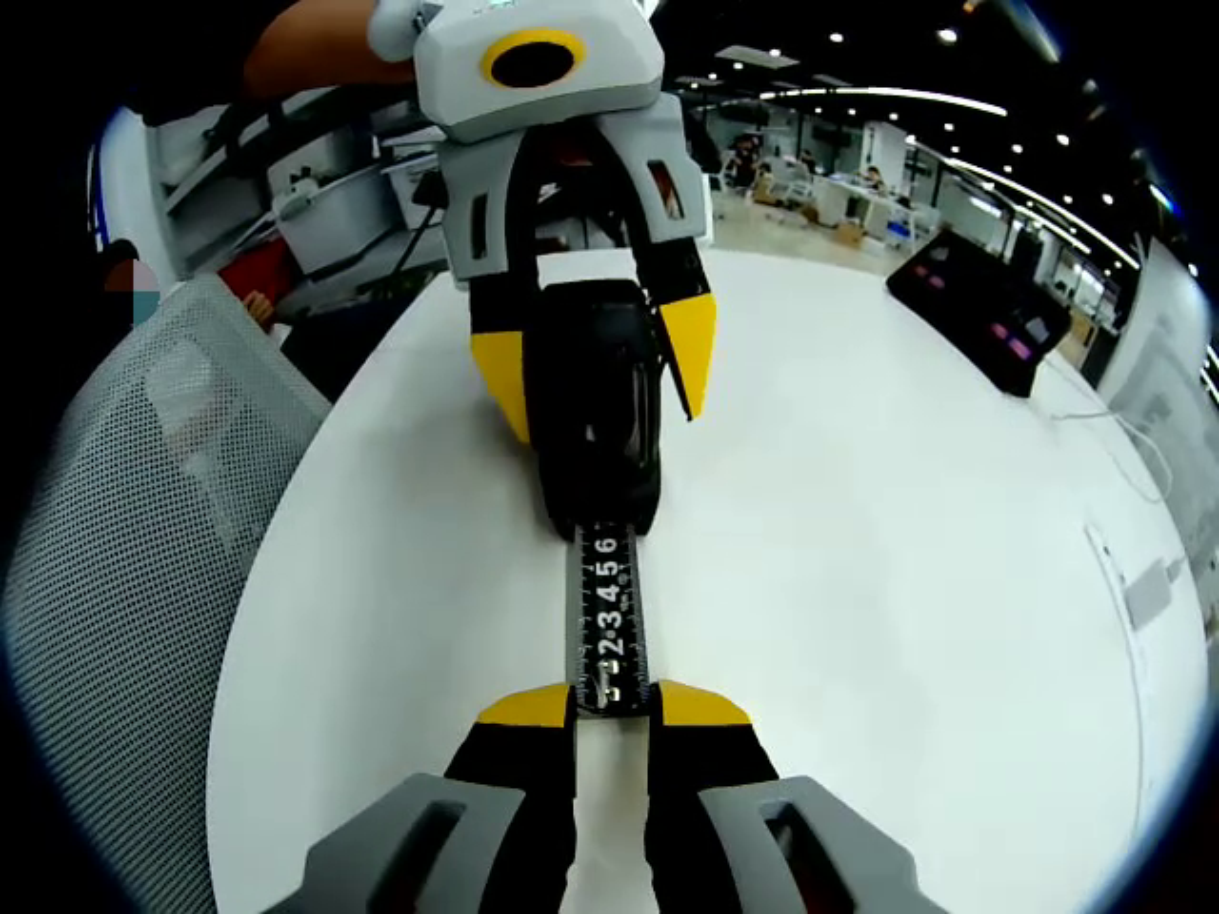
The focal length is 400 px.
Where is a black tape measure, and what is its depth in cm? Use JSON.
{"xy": [612, 665], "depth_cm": 11.8}
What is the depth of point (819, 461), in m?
0.189
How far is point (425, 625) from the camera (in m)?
0.141
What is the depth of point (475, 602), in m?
0.148
